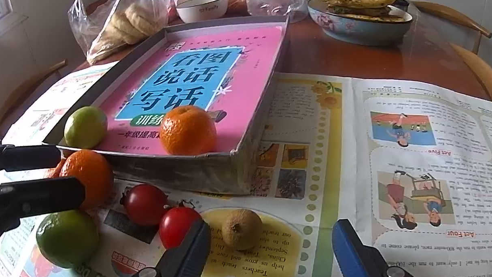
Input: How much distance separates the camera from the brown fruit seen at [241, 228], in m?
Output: about 0.130 metres
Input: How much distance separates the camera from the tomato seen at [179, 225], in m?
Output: about 0.127 metres
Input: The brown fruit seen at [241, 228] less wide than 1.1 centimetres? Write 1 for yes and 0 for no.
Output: 0
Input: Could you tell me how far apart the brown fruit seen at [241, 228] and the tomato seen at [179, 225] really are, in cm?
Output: about 3.5 centimetres
